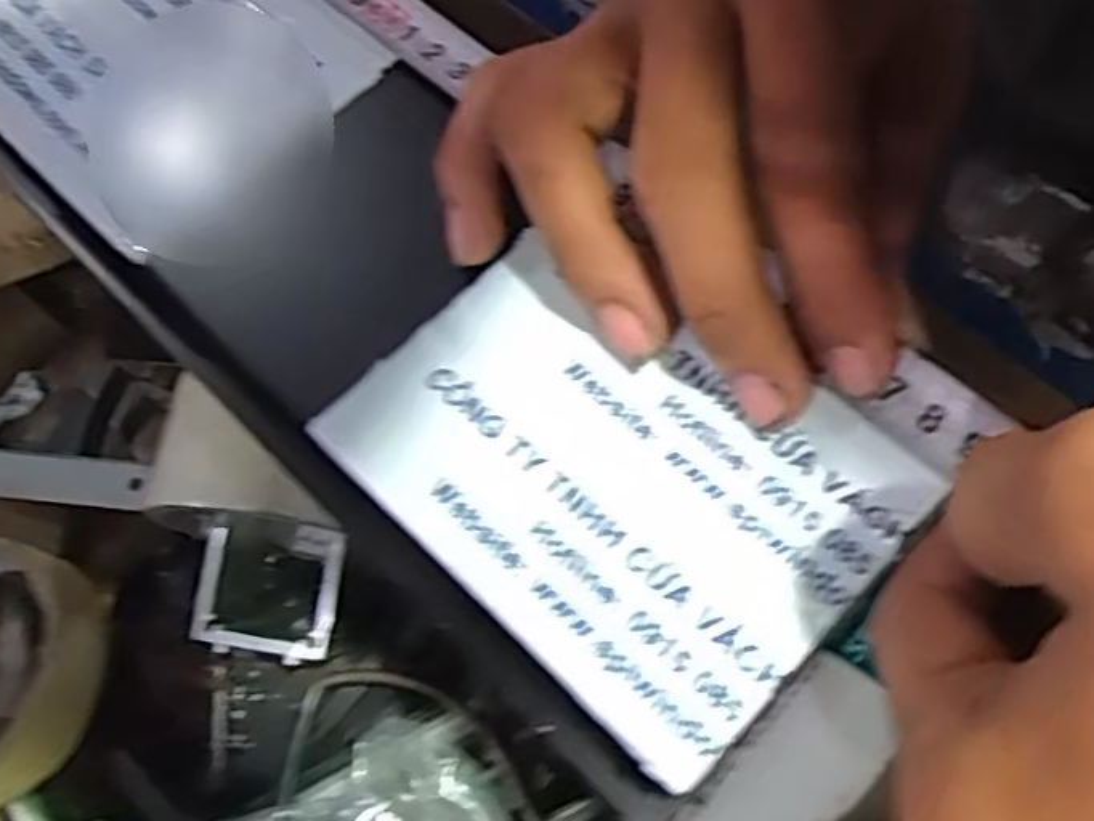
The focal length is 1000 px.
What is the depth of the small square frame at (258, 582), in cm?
32.9
